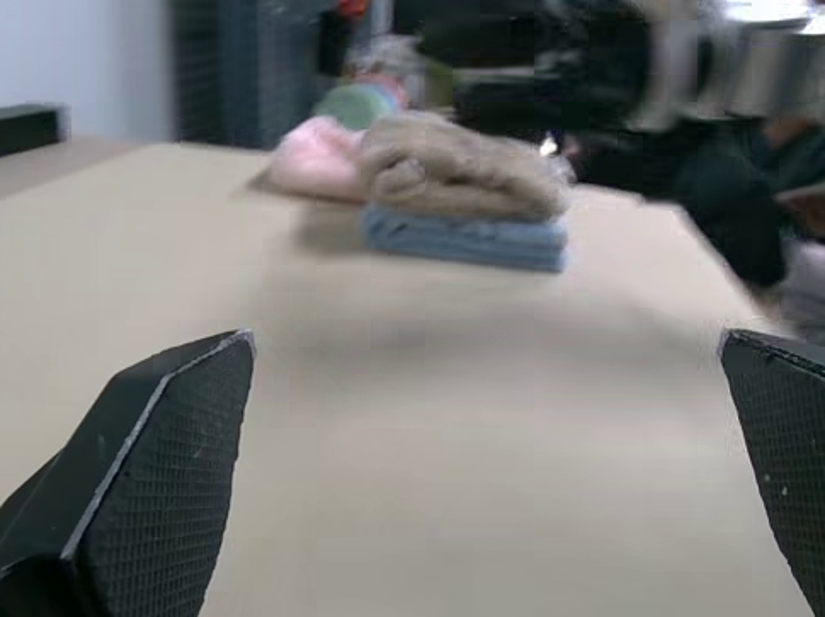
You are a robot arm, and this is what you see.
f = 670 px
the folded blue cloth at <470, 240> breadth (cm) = 3.2
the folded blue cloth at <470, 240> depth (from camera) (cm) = 48.7
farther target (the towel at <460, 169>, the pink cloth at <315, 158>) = pink cloth
